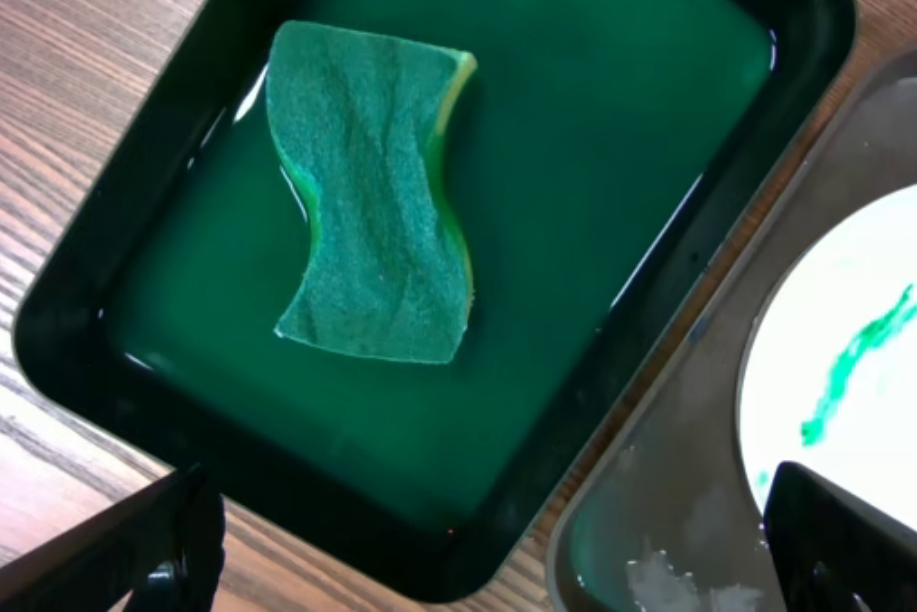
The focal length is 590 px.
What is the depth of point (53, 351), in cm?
19.9
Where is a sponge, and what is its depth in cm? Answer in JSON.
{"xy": [363, 89], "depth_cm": 19.6}
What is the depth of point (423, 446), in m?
0.243
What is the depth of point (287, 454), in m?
0.236
